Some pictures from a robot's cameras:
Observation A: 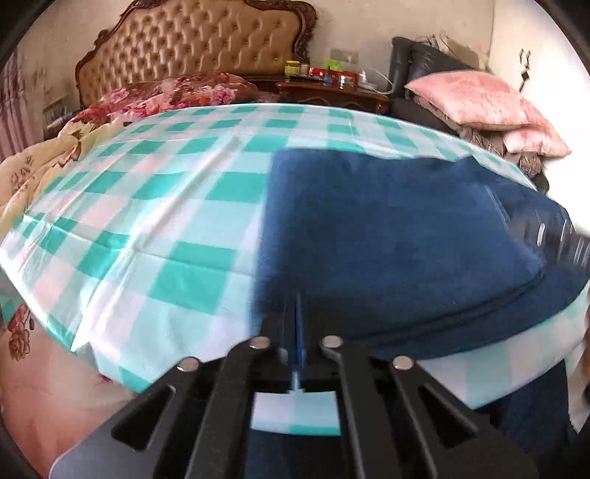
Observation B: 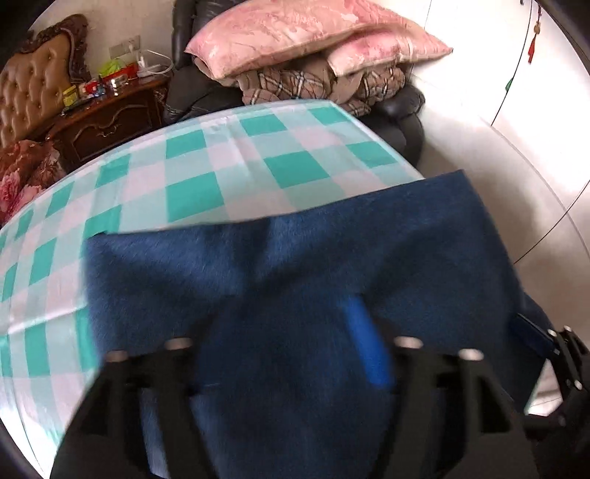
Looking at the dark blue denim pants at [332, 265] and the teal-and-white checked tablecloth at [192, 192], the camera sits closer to the dark blue denim pants.
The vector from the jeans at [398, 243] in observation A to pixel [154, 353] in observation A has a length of 199 millimetres.
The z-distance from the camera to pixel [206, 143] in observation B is 262 millimetres.
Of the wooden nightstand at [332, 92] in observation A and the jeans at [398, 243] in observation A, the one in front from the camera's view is the jeans.
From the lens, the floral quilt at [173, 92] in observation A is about 742 millimetres away.
